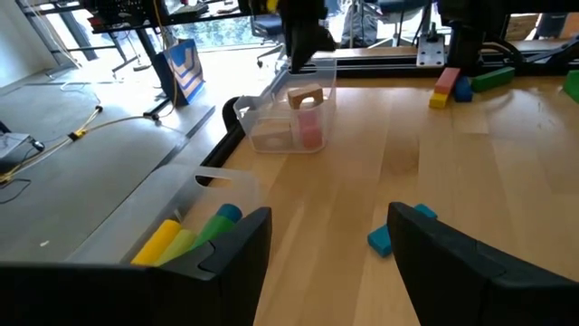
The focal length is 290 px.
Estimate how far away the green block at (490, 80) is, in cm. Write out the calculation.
Physical span ≈ 7.9 cm
Edge pixels: (471, 87), (514, 72)
Span in pixels = √((514 − 471)² + (87 − 72)²) = 46 px
Distance = focal length × physical span / span in pixels = 290 × 7.9 / 46 = 49.8 cm
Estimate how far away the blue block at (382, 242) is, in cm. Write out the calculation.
Physical span ≈ 2.7 cm
Edge pixels: (375, 230), (389, 254)
Span in pixels = √((389 − 375)² + (254 − 230)²) = 28 px
Distance = focal length × physical span / span in pixels = 290 × 2.7 / 28 = 28.0 cm
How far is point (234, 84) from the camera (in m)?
2.905
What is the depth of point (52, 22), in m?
3.553
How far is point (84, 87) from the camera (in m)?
3.496
